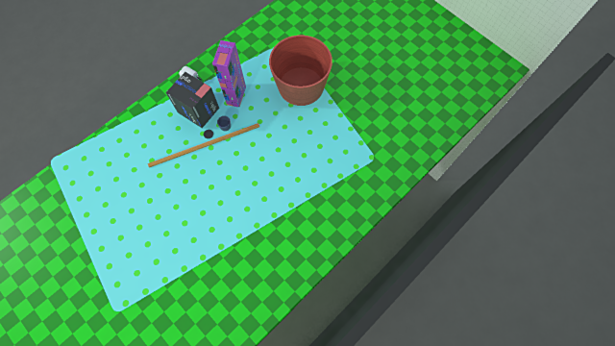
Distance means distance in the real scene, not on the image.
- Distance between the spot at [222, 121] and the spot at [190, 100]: 99 millimetres
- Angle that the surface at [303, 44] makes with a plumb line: 7°
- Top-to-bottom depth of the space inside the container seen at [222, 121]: 17 millimetres
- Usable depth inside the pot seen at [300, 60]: 97 millimetres
